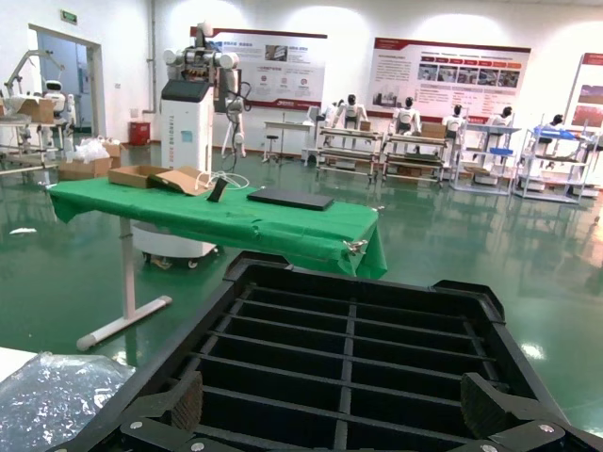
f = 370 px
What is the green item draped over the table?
It is a green cloth serving as a table covering.
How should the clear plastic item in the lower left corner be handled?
Gently, to avoid tearing it.
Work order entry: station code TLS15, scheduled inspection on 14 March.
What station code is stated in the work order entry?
TLS15
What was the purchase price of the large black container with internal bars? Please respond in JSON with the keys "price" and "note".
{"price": null, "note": "The purchase price cannot be determined from the photo."}
Under 300 cm from the camera, the spot at (39, 300)? Yes or no?
Yes.
Give me the depth of the slats at (336, 414). Use centimeters.
29 cm.
